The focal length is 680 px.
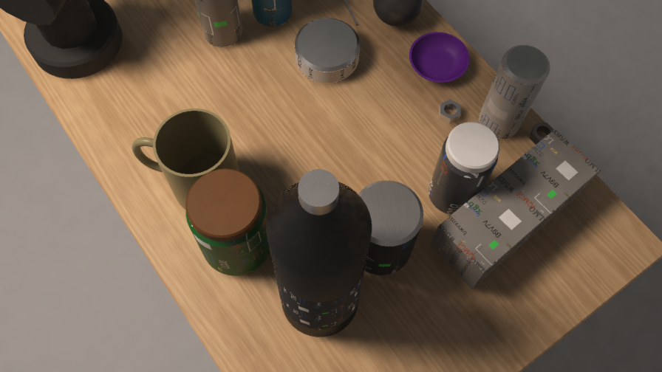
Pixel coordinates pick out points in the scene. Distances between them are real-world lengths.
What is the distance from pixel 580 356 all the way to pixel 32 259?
4.041 ft

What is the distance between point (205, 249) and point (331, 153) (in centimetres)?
21.9

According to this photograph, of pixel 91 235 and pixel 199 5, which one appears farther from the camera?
pixel 91 235

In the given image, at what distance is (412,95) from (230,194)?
12.38 inches

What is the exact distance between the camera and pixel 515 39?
1805mm

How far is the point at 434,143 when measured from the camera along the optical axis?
0.860 metres

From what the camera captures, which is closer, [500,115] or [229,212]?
[229,212]

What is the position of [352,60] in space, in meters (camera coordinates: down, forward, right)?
(-0.161, 0.872, 0.028)

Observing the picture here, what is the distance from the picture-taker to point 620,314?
4.933 feet

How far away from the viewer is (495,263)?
72.9 cm

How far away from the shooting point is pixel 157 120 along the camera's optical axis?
0.869 meters

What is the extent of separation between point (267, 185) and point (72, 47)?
310 mm

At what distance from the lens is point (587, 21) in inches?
72.09

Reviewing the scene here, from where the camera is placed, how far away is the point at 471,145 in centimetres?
71.1

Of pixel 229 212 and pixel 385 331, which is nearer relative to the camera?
pixel 229 212

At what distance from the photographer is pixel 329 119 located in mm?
873

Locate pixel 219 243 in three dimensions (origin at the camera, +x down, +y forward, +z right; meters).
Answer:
(0.058, 0.687, -0.113)
